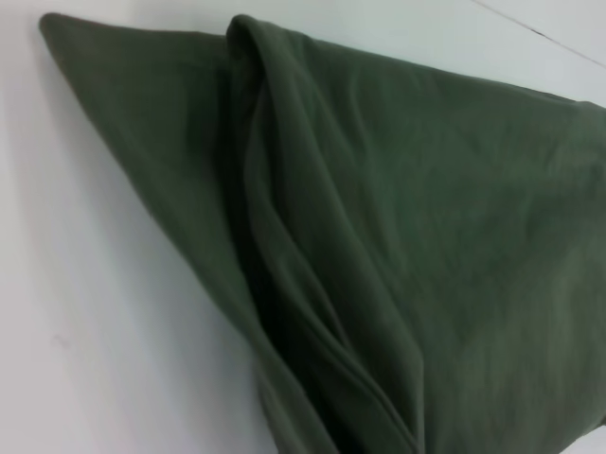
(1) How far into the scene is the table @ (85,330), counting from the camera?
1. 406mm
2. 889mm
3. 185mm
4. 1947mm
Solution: 3
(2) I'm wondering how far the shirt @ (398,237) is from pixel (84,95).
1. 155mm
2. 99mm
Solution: 1
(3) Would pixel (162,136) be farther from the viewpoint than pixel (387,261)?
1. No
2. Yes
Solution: 1
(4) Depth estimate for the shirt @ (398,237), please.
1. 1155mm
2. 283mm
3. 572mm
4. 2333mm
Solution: 2
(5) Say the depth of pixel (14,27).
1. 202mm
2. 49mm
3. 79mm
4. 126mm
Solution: 1
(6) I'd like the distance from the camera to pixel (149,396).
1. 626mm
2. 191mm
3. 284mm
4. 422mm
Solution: 2
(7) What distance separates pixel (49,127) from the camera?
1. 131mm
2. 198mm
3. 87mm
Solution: 2
